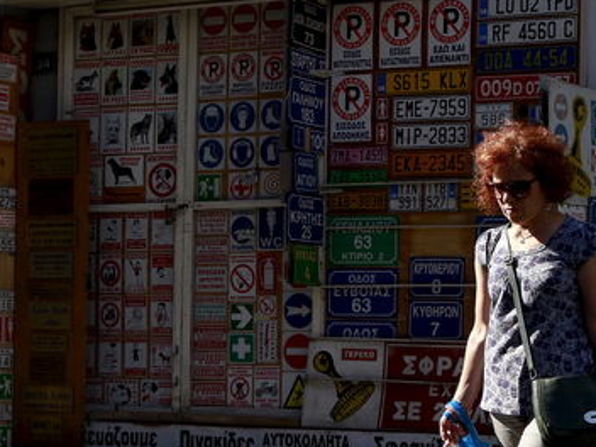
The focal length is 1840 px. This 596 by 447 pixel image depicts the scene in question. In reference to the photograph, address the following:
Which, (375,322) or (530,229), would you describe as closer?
(530,229)

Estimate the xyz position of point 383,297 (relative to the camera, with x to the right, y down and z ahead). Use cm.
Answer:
(56, 48, 1205)

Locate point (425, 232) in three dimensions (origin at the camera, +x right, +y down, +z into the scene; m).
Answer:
(0.83, 0.06, 11.96)

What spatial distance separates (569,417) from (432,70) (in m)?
5.94

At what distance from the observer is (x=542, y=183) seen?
21.7ft

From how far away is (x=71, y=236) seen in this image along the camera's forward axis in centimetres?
1280

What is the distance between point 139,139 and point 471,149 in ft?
8.19

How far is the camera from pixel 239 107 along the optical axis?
12615mm

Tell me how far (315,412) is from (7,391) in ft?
7.53

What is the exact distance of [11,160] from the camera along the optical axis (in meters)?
12.9

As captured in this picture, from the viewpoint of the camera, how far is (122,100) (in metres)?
13.0

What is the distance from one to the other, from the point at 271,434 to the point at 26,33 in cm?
345

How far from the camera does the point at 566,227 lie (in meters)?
6.62

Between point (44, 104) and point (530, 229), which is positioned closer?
point (530, 229)

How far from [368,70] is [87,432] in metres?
3.22

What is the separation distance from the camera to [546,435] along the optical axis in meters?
6.34

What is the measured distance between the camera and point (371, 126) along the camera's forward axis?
12.2 meters

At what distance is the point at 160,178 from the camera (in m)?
12.8

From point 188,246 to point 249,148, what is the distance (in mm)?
805

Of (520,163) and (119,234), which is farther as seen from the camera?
(119,234)

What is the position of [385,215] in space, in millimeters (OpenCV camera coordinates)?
(570, -50, 12072)
